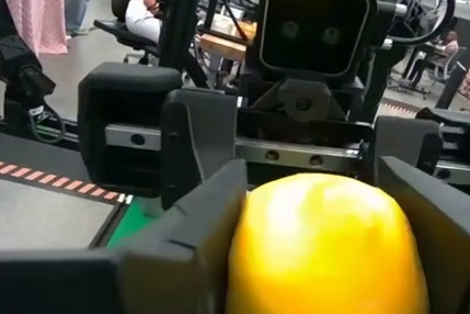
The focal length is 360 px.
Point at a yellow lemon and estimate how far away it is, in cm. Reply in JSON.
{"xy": [324, 257], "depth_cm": 7.0}
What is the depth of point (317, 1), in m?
0.15
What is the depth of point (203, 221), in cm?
6.8
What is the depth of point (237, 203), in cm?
8.5
